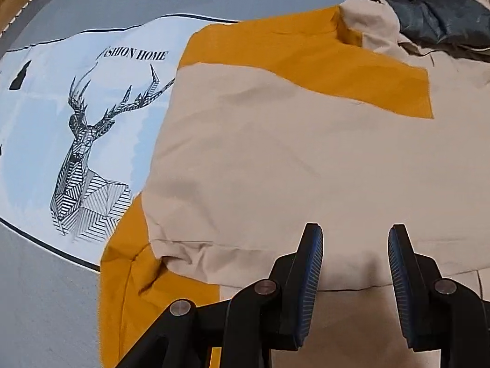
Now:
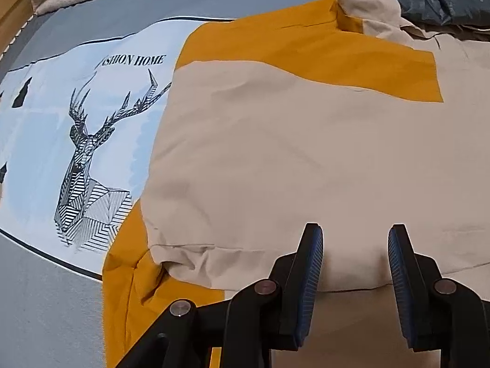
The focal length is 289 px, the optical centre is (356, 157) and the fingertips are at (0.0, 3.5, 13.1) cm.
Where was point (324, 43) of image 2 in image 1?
[326, 54]
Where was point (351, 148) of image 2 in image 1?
[347, 157]
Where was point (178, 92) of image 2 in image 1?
[183, 92]
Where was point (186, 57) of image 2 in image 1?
[190, 57]
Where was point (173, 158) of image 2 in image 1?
[176, 157]
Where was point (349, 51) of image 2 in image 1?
[349, 64]
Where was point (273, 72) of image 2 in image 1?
[276, 80]
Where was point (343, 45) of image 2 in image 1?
[343, 58]
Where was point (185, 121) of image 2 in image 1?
[190, 122]
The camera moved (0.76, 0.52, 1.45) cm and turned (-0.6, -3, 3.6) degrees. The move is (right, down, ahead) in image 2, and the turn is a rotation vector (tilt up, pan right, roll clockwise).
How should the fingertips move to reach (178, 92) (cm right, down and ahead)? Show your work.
In image 1: (183, 92)
Lens distortion: significant, but it mostly cancels in the depth
With the camera's turn undone = (183, 92) rotated by (0.6, 3, -3.6) degrees = (199, 101)
Shift in x = 199 - 178 = 21 px
Pixels from centre = 199 - 356 = -157 px
Depth = (focal length · move right - pixels from centre · move ahead) / shift = (289 · 0.76 - (-157) · 1.45) / 21 = (219.64 - (-227.65)) / 21 = 447.29 / 21 = 21.3 cm
Right of the camera ≈ -15.5 cm
Down from the camera ≈ -5.6 cm
Offset = (right, down, depth) - fingertips = (-15.5, -5.6, 21.3) - (0.0, 3.5, 13.1) = (-15.5, -9.1, 8.2) cm
Would the fingertips close on that exact spot? no
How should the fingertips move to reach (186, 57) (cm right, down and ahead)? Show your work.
In image 1: (190, 57)
Lens distortion: too large to triangulate
Estimated depth ≈ 23.7 cm
Right of the camera ≈ -16.9 cm
Down from the camera ≈ -9.9 cm
Offset = (right, down, depth) - fingertips = (-16.9, -9.9, 23.7) - (0.0, 3.5, 13.1) = (-16.9, -13.4, 10.6) cm
Would the fingertips close on that exact spot? no
